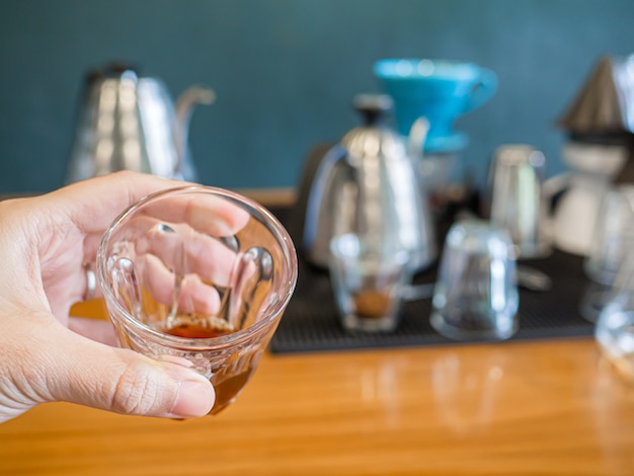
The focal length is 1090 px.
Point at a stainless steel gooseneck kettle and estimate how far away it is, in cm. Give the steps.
Pixel: (371, 189)
Edge pixels: (367, 238), (381, 96)
Span in pixels = √((381 - 367)² + (238 - 96)²) = 143 px
Real span ≈ 15.0 cm
Depth = focal length · real span / span in pixels = 1090 · 15.0 / 143 = 114.3 cm
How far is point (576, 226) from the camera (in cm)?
126.4
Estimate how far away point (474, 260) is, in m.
1.04
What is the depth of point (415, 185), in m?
1.18
